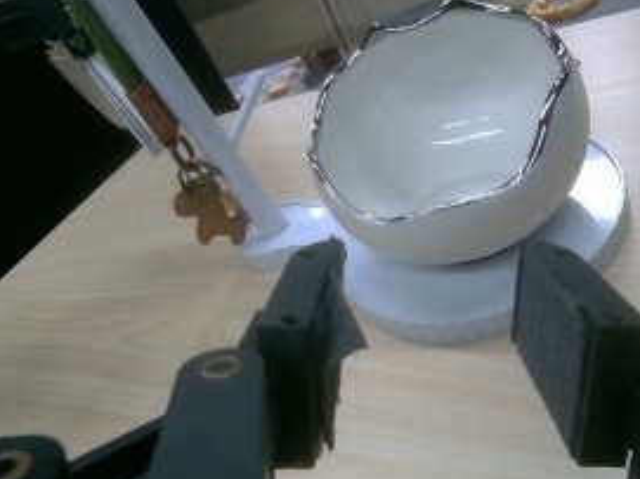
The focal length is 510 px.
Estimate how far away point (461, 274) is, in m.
0.255
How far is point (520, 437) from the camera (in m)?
0.199
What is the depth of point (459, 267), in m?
0.259
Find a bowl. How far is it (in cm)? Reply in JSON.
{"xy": [449, 140], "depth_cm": 28.9}
